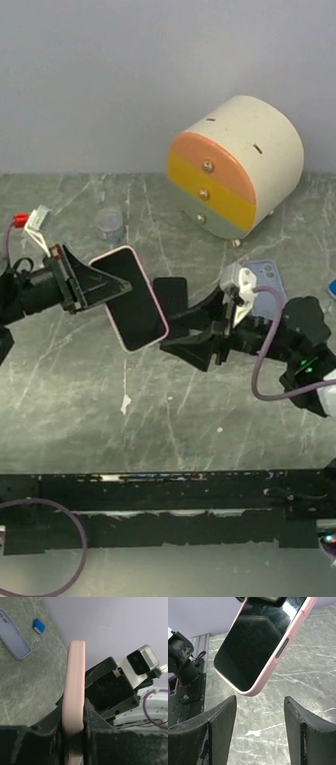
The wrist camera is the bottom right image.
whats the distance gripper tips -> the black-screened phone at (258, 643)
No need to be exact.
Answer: 5cm
